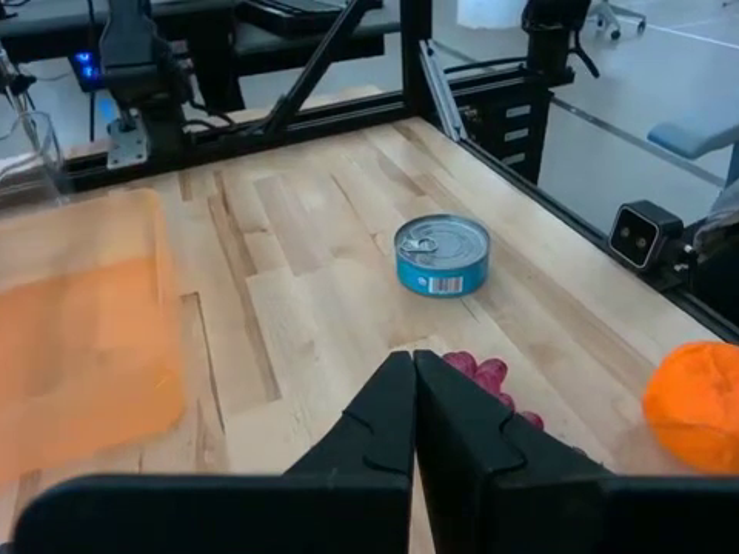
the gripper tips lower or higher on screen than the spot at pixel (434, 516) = Higher.
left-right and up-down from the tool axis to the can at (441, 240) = 54 millimetres right / 62 millimetres down.
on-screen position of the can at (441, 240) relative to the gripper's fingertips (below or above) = Above.
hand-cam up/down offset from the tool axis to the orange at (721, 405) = 99 millimetres down.
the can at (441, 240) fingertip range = 344 millimetres.
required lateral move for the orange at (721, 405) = Right.
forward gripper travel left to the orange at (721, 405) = 133 millimetres.
